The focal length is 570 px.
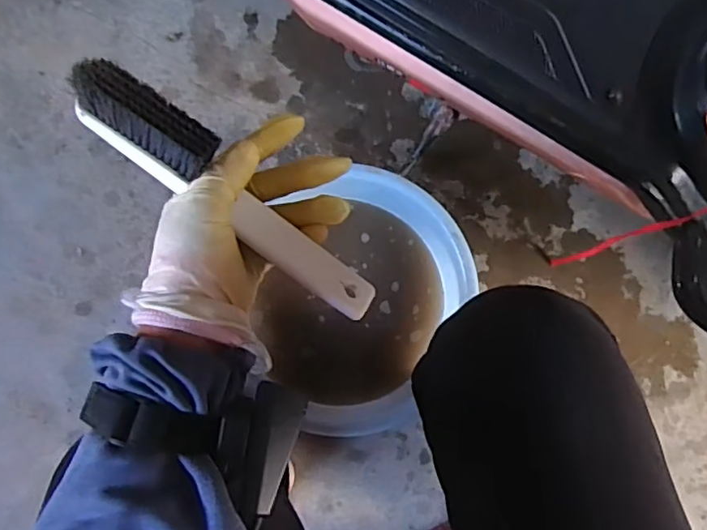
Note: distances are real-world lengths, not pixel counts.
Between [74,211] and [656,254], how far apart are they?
34.00 inches

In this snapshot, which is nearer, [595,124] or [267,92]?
[595,124]

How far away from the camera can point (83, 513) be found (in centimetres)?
27.1

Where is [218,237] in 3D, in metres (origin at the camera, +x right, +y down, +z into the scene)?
(-0.076, -0.016, 0.318)

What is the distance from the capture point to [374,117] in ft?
2.894

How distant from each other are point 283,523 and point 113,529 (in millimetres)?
160

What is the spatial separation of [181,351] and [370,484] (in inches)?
22.36

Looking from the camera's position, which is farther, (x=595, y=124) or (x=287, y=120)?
(x=595, y=124)

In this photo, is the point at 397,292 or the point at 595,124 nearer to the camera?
the point at 595,124

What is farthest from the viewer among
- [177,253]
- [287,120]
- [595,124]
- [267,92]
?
[267,92]

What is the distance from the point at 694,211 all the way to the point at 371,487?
53.6 centimetres

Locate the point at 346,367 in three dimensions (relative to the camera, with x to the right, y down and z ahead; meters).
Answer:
(-0.011, 0.163, 0.898)

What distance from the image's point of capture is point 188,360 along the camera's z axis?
0.293 metres

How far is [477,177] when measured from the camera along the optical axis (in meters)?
0.871

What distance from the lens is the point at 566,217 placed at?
87.5 centimetres

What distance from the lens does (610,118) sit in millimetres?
603

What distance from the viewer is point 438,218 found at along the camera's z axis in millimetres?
745

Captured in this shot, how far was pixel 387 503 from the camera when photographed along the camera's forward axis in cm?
78.0

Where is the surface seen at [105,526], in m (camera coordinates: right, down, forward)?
(-0.117, 0.124, 0.266)

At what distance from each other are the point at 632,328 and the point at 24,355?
0.872m

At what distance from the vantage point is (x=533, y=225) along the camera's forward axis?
870mm

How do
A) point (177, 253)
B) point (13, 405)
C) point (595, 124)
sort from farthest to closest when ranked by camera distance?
point (13, 405) > point (595, 124) > point (177, 253)

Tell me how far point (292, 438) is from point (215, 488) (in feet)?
0.159
